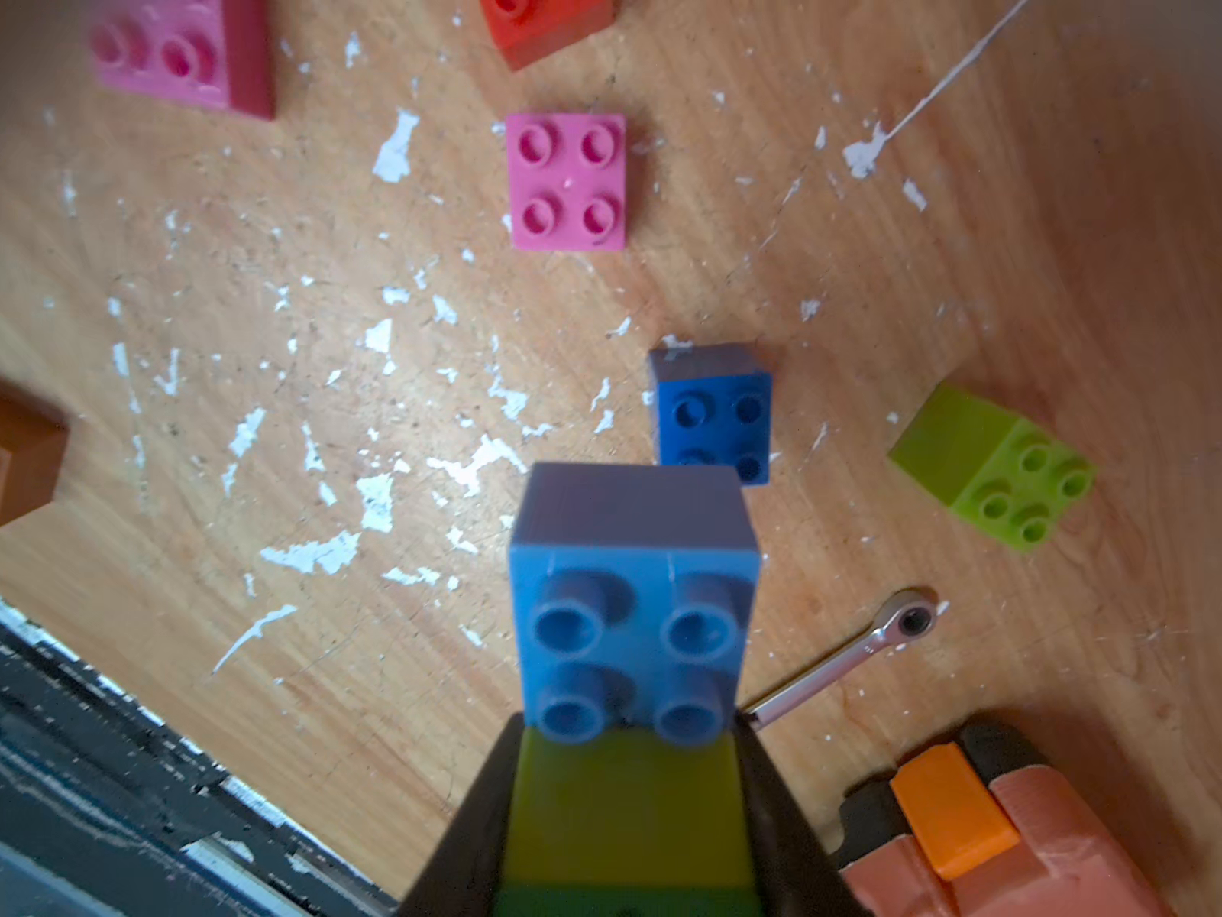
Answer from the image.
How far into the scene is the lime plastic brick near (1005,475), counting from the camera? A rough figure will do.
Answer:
Its depth is about 15cm.
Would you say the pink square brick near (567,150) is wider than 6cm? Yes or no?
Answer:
No
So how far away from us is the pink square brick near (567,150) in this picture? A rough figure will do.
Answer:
Roughly 14cm from the viewpoint.
